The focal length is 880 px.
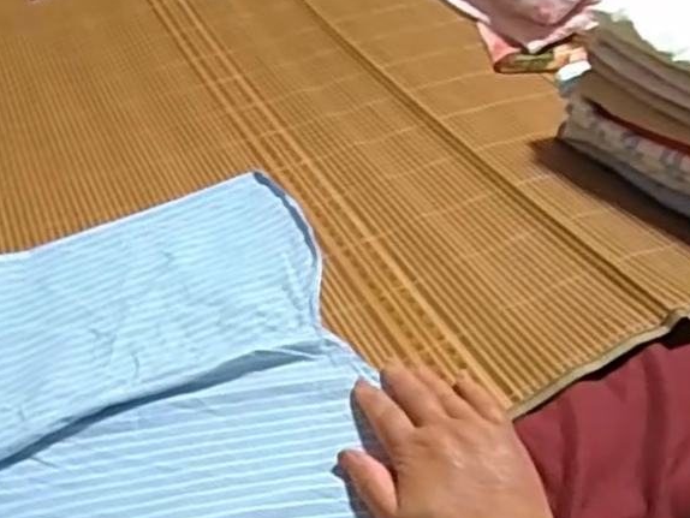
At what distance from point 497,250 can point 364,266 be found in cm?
10.8

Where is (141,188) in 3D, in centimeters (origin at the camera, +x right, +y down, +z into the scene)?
(-19.0, -6.7, 82.7)

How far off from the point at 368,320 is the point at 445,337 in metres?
0.06

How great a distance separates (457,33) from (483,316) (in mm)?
476

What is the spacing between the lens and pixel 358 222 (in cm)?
76.3

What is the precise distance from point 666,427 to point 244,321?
0.31 meters

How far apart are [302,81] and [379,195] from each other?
0.24 m

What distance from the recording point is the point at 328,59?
1.00 metres

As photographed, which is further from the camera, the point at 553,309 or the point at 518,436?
the point at 553,309

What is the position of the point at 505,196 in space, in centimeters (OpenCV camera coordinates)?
(14.1, -5.5, 77.3)

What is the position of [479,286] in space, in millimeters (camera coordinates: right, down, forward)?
(104, 21, 687)

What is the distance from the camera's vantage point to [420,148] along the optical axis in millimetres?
847

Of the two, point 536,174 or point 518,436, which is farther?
point 536,174

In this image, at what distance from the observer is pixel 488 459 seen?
1.750 feet

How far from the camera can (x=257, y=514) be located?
534 mm

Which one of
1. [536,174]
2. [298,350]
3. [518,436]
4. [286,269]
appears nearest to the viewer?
[518,436]

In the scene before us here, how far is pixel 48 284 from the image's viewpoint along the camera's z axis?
697 mm

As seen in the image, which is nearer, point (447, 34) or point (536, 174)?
point (536, 174)

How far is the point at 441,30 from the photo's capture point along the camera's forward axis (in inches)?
40.53

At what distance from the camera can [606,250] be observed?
2.264 ft

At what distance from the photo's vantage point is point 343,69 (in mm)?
978

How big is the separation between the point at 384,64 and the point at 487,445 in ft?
1.78

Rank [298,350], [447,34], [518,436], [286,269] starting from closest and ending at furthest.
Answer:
[518,436], [298,350], [286,269], [447,34]
